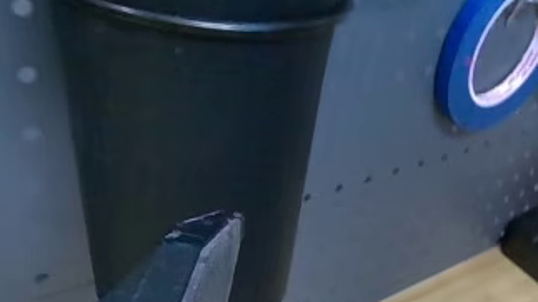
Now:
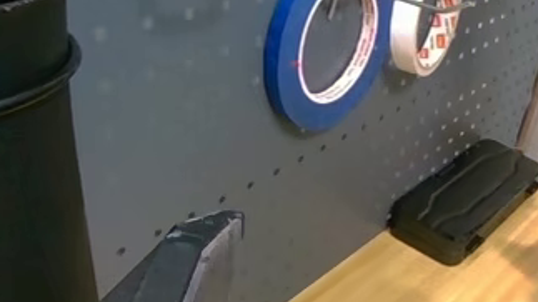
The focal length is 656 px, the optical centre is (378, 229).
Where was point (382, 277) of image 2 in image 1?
[488, 291]
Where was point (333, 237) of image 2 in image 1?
[452, 241]
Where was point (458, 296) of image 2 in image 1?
out of view
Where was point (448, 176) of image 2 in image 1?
out of view
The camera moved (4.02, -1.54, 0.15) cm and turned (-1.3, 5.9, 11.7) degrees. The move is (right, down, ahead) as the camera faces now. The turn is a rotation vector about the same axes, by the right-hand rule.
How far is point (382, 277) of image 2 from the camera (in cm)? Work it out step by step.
Match in image 1: (488, 291)
Lens distortion: small
With the camera's turn undone = (488, 291) rotated by (1.3, -5.9, -11.7) degrees = (428, 259)
Parallax in x = 428 - 382 = 46 px
Pixels from centre = 428 - 378 = 50 px
Depth = (focal length * move right - pixels from centre * move ahead) / parallax = (656 * 4.02 - 50 * 0.15) / 46 = (2637.12 - 7.5) / 46 = 2629.62 / 46 = 57.2 cm
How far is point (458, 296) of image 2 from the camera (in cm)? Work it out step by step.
Match in image 1: out of view, so can't triangulate
Estimated depth: about 56.3 cm
